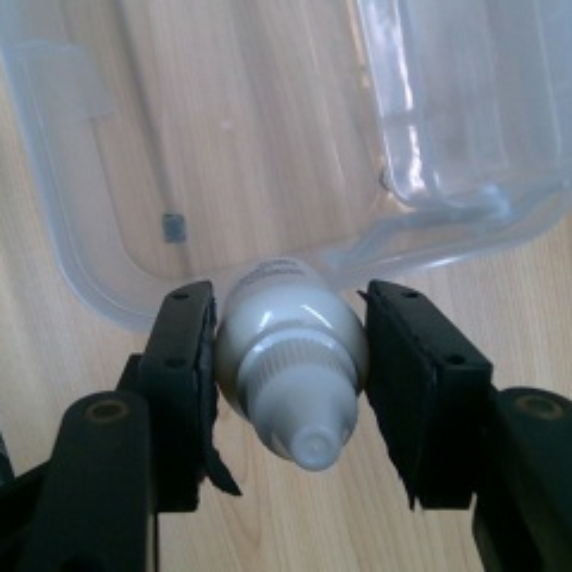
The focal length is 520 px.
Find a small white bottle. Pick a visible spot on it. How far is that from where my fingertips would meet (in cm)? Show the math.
Where the fingertips would meet: pixel (287, 316), depth ~ 11.2 cm
Small white bottle: pixel (291, 346), depth ~ 8.2 cm
Forward = object depth - fingertip depth = 8.2 - 11.2 = -3.0 cm
Right of the fingertips ~ -0.2 cm
Down from the fingertips ~ 0.3 cm
Total distance = sqrt(forward**2 + right**2 + down**2) = sqrt((-3.0)**2 + (-0.2)**2 + 0.3**2) = 3.0 cm
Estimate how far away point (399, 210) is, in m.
0.28
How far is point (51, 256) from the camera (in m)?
0.27
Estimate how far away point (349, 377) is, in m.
0.09
